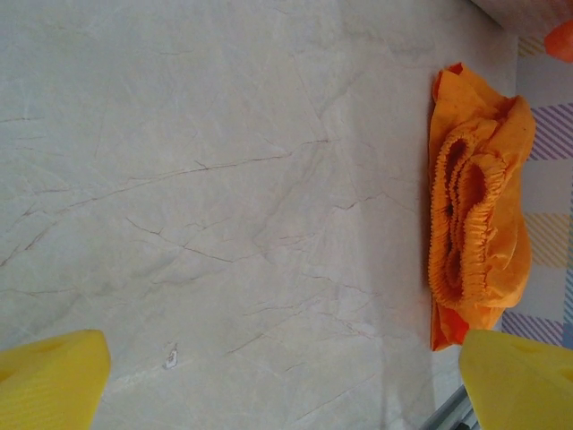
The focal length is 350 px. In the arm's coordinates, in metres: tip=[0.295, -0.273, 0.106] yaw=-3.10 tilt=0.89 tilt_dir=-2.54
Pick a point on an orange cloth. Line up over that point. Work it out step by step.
Orange cloth: at (482, 130)
Where the gripper would land: (140, 295)
Offset right in the image ≈ 0.321 m
Offset up in the image ≈ 0.112 m
Image right, in the arm's axes = (cos(yaw), sin(yaw)) = (cos(-3.10), sin(-3.10)) = (-0.999, -0.042)
Image up, in the arm's axes = (-sin(yaw), cos(yaw)) = (0.042, -0.999)
Move = offset right × image right + offset up × image up = 0.321 × (-0.999, -0.042) + 0.112 × (0.042, -0.999) = (-0.316, -0.125) m
Goal = tip + move = (0.295, -0.273) + (-0.316, -0.125) = (-0.021, -0.398) m
Distance to move = √((-0.316)² + (-0.125)²) = 0.340 m
Lined up before the move (within 0.02 m)? 0.340 ≥ 0.02, so no
